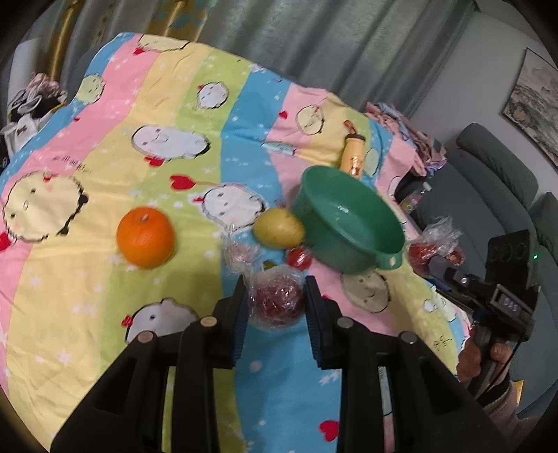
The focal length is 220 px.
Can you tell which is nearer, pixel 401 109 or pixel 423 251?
pixel 423 251

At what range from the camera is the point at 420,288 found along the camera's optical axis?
15.26 inches

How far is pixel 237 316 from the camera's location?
0.09m

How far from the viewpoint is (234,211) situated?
306mm

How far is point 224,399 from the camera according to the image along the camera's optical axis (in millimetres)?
131

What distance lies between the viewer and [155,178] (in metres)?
0.28

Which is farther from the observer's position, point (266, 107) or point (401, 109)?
point (401, 109)

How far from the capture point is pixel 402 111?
45.92 inches

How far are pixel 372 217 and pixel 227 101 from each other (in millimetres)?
437

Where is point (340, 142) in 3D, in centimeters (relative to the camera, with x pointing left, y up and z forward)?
(-18.8, 26.7, 61.2)

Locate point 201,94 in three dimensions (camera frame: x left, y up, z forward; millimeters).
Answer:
(193, 326, 423)

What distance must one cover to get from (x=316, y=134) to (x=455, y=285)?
545 millimetres

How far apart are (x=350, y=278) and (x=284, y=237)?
0.437ft

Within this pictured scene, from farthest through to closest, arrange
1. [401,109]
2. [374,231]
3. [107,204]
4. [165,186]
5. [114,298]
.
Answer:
[401,109] > [374,231] > [165,186] > [107,204] > [114,298]

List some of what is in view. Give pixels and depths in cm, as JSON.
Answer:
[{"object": "pear", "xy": [279, 228], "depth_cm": 25.9}, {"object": "orange", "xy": [145, 237], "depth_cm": 16.9}, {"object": "small red fruit", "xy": [299, 257], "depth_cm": 26.4}, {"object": "dark red fruit", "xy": [277, 301], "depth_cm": 11.0}]

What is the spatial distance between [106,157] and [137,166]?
6.4cm

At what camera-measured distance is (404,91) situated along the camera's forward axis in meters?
1.04

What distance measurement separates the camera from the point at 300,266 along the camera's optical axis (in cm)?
26.2
